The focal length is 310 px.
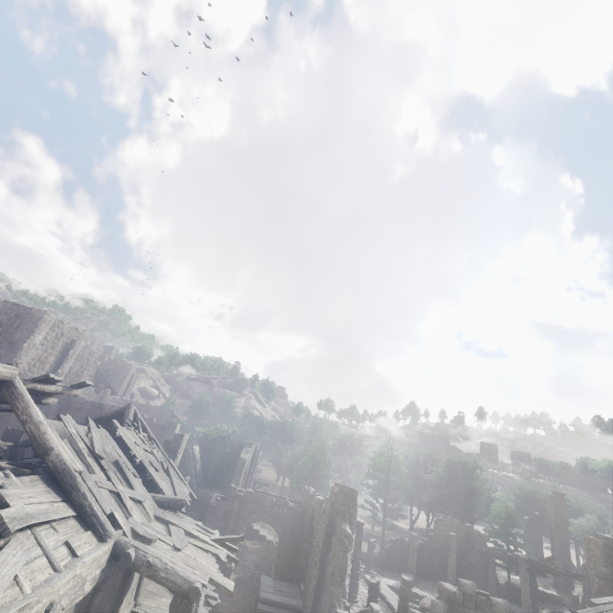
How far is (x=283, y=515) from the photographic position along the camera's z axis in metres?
21.0

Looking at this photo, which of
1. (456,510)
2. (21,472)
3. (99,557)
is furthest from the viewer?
(456,510)

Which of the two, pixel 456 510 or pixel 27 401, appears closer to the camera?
pixel 27 401

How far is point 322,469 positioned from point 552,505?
1220 inches

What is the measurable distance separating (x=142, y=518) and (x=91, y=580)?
2810 mm

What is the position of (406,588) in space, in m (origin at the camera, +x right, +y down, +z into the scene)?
(4.16, 11.71, 12.73)

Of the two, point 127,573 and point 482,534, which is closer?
point 127,573

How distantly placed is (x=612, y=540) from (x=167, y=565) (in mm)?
28214

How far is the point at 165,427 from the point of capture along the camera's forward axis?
120ft

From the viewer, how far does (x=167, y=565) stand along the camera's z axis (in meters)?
7.79

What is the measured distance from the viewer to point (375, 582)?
15.4 meters

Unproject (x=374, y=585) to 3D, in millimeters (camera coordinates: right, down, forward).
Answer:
(3441, 14027, 15398)

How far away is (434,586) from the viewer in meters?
24.9

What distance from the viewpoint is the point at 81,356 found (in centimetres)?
3275

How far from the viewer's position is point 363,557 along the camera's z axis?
26.6 meters

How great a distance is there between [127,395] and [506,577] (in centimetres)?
6836

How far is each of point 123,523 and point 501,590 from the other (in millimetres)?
34946

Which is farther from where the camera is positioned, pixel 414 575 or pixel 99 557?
pixel 414 575

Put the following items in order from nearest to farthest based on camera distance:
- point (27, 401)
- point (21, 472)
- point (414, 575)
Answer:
point (27, 401), point (21, 472), point (414, 575)

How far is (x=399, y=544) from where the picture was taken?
89.7ft

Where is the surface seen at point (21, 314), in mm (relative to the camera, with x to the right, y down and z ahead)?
(-24797, 708, 26672)

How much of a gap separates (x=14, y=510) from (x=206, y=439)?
3958cm

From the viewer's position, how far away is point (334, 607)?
40.3 feet
